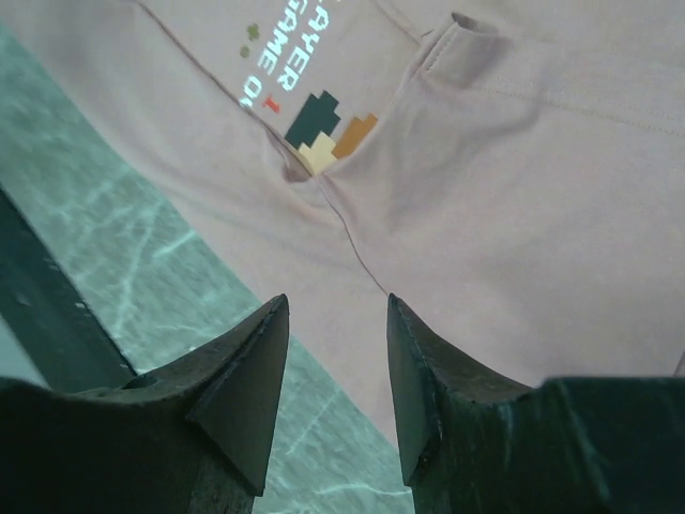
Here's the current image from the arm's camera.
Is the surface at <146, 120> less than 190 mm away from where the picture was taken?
No
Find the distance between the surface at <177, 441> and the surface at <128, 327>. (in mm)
369 mm
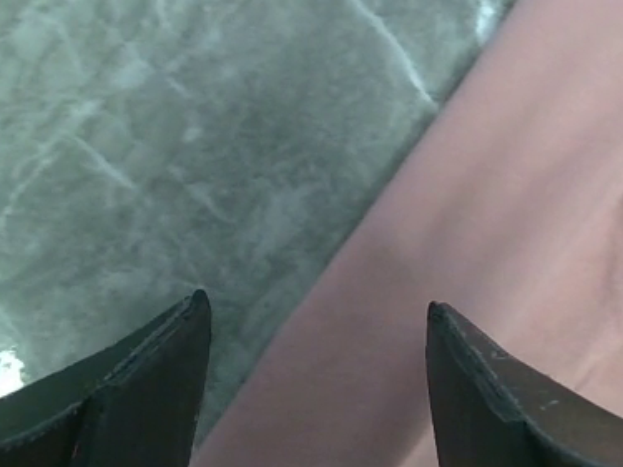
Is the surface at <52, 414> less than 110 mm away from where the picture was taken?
Yes
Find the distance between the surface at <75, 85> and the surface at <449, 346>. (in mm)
100 mm
